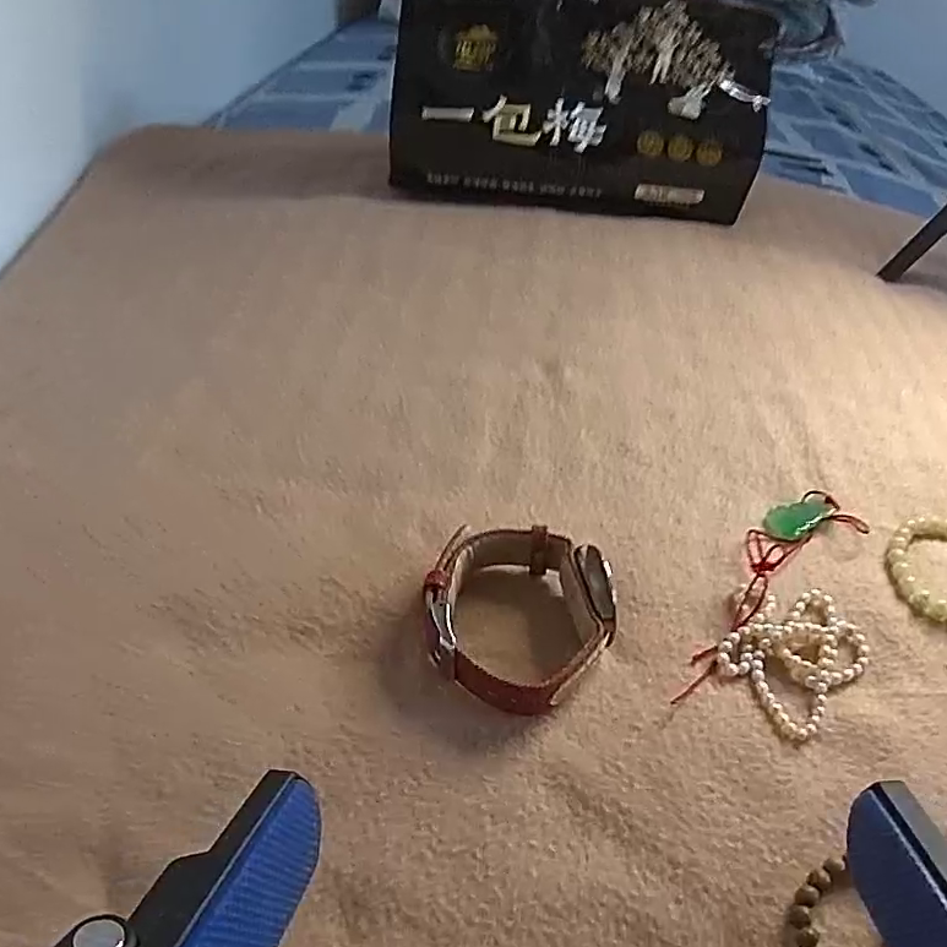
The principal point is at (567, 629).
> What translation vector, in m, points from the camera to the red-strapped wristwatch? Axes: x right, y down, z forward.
[-0.011, -0.009, 0.244]
